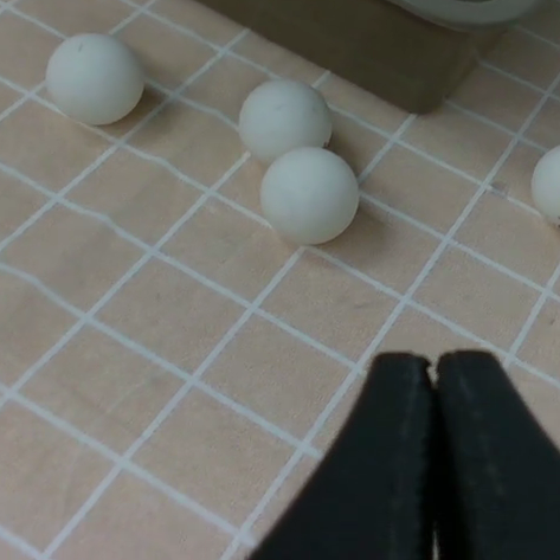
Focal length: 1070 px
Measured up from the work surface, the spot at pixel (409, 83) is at 26 mm.
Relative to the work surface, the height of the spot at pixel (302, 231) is 18 mm.
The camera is 349 mm above the work surface.
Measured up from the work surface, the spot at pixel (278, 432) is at 0 mm.
